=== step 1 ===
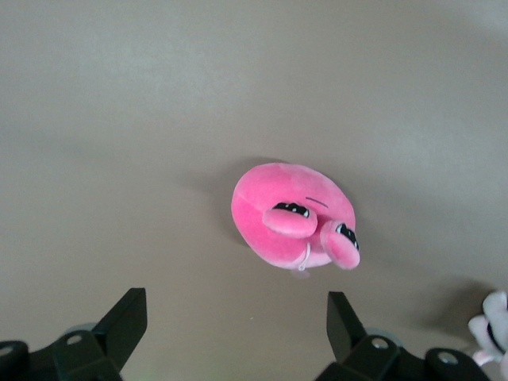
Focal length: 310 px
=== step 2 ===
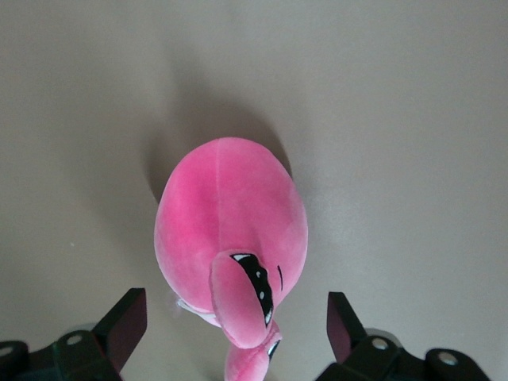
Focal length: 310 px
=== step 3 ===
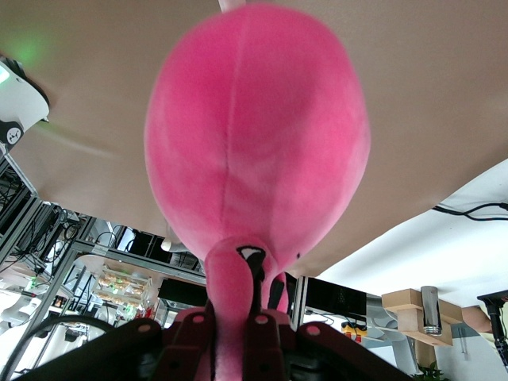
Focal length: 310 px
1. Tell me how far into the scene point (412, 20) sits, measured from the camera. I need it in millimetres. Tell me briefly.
It's about 413 mm away.
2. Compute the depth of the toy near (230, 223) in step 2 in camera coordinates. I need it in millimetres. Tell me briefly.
It's about 220 mm away.
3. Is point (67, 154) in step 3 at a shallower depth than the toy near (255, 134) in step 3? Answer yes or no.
no
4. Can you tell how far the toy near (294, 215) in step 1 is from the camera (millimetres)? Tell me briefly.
Around 336 mm.
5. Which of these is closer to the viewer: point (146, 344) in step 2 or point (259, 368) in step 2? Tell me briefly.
Point (259, 368) in step 2 is nearer.
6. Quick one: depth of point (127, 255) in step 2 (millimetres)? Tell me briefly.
About 392 mm.
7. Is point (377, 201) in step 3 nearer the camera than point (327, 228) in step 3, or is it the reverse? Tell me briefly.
Point (327, 228) in step 3.
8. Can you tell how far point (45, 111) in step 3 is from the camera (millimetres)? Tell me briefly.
It's roughly 727 mm from the lens.
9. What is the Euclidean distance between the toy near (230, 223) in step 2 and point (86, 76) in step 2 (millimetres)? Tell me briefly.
About 203 mm.
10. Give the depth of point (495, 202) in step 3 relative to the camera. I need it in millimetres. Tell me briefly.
It's 715 mm away.
